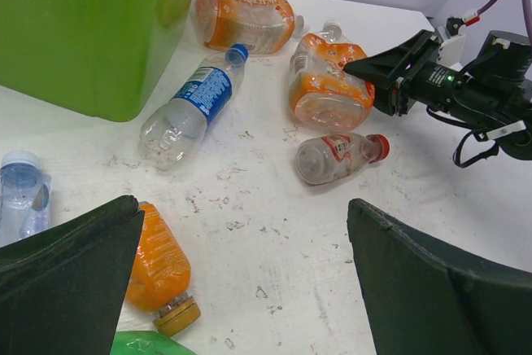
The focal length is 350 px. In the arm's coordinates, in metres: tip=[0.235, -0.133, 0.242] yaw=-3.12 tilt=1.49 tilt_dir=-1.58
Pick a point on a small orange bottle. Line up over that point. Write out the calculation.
Small orange bottle: pixel (161, 269)
Where the gripper would land: (173, 305)
Gap right in the image ≈ -0.016 m
Gap up in the image ≈ 0.025 m
Image right, in the arm's axes = (cos(yaw), sin(yaw)) = (cos(-3.12), sin(-3.12)) = (-1.000, -0.022)
Image up, in the arm's axes = (-sin(yaw), cos(yaw)) = (0.022, -1.000)
Move = gap right * image right + gap up * image up = -0.016 * (-1.000, -0.022) + 0.025 * (0.022, -1.000) = (0.017, -0.025) m
Target = tip + move = (0.235, -0.133) + (0.017, -0.025) = (0.252, -0.158) m
Length of the move = sqrt(0.017^2 + (-0.025)^2) = 0.030 m
Already lined up (within 0.02 m)? 0.030 >= 0.02, so no
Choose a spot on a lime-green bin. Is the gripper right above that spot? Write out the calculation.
Lime-green bin: pixel (61, 29)
Where the gripper would land: (173, 305)
Gap right in the image ≈ -0.144 m
Gap up in the image ≈ 0.207 m
Image right, in the arm's axes = (cos(yaw), sin(yaw)) = (cos(-3.12), sin(-3.12)) = (-1.000, -0.022)
Image up, in the arm's axes = (-sin(yaw), cos(yaw)) = (0.022, -1.000)
Move = gap right * image right + gap up * image up = -0.144 * (-1.000, -0.022) + 0.207 * (0.022, -1.000) = (0.149, -0.204) m
Target = tip + move = (0.235, -0.133) + (0.149, -0.204) = (0.384, -0.337) m
Length of the move = sqrt(0.149^2 + (-0.204)^2) = 0.253 m
Lined up (within 0.02 m)? 0.253 >= 0.02, so no
